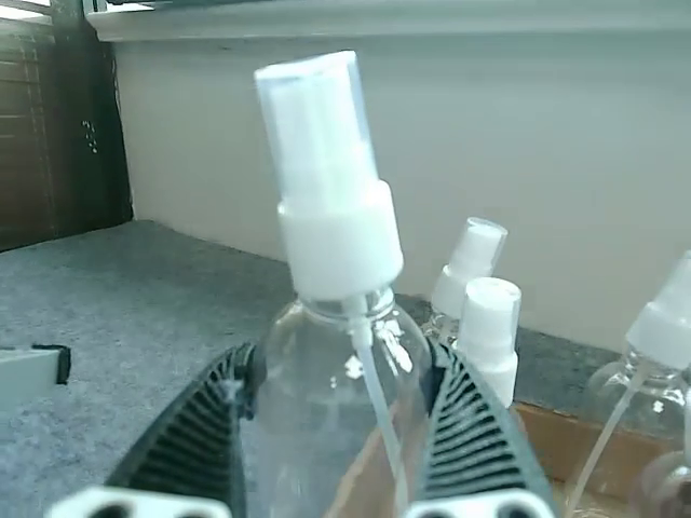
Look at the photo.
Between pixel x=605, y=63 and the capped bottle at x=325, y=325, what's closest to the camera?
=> Pretty sure it's the capped bottle at x=325, y=325.
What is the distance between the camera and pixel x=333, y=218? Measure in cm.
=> Roughly 9.2 centimetres.
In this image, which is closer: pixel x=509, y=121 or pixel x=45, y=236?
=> Going with pixel x=509, y=121.
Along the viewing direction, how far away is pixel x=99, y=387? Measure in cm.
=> Estimated at 33.0 centimetres.
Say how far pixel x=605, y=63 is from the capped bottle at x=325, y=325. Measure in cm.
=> Around 34.1 centimetres, point to point.
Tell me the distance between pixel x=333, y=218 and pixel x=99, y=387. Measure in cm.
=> About 30.8 centimetres apart.
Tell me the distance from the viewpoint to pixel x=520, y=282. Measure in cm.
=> Maybe 42.3 centimetres.
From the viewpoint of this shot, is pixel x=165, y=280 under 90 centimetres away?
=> yes
